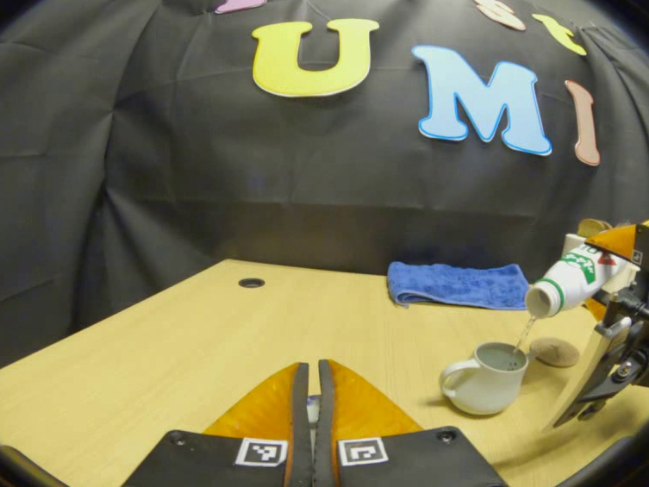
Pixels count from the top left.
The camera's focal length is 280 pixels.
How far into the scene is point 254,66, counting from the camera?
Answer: The depth is 58 cm.
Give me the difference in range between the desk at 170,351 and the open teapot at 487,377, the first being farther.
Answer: The gap is 9 cm.
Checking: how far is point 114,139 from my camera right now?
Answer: Approximately 58 cm.
